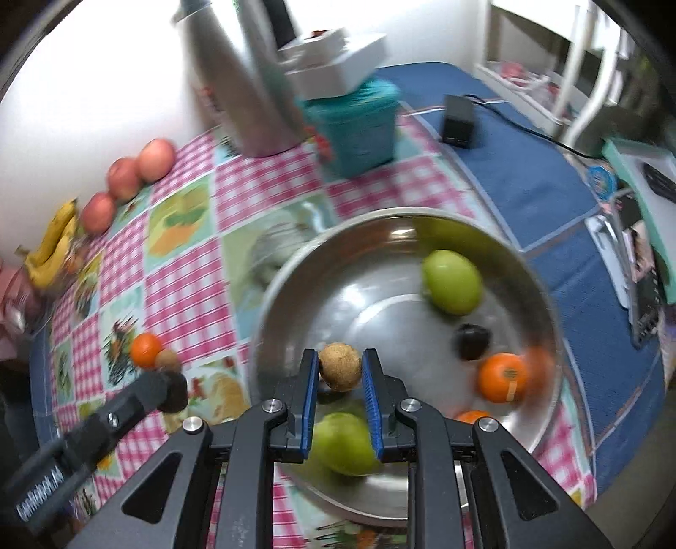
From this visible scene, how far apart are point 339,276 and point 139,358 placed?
0.209m

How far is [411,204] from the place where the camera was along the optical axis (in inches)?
8.85

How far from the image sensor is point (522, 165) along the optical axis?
0.219 meters

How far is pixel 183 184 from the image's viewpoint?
11.74 inches

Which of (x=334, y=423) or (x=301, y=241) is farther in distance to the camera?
(x=301, y=241)

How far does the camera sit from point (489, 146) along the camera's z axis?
0.234m

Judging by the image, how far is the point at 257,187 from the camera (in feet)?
0.864

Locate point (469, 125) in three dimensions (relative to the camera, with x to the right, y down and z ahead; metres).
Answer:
(0.139, -0.174, 0.205)

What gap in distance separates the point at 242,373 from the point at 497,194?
296mm

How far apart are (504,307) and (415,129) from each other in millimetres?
228

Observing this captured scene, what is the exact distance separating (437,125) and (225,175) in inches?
10.78

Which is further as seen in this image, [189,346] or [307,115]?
[189,346]

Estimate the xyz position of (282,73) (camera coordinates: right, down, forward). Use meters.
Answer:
(-0.057, -0.223, 0.192)

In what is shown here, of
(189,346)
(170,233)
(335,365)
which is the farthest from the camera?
(170,233)

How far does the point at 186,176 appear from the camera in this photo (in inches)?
11.96

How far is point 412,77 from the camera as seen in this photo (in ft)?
1.002

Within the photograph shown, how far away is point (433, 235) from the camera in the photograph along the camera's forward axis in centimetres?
19.0
